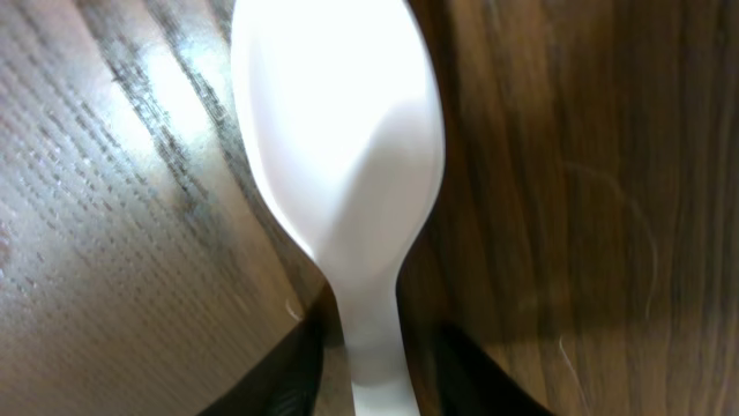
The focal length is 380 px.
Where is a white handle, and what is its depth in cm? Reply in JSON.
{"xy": [383, 394], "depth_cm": 9.3}
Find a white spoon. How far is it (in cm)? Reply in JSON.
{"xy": [337, 93], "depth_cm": 6.0}
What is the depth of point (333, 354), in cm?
10.2
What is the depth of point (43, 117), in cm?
7.1
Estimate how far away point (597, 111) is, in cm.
6.7
